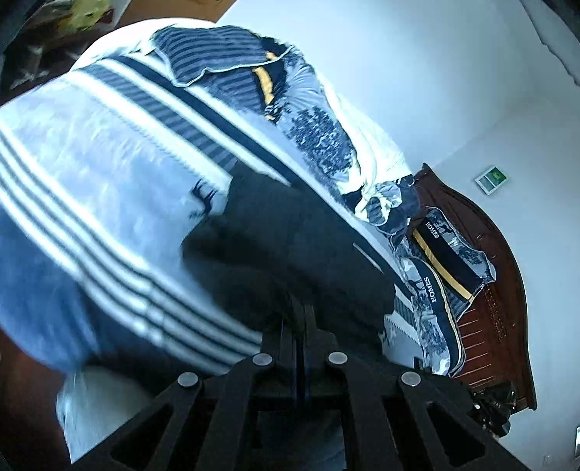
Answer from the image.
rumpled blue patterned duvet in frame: Yes.
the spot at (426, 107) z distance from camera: 163 centimeters.
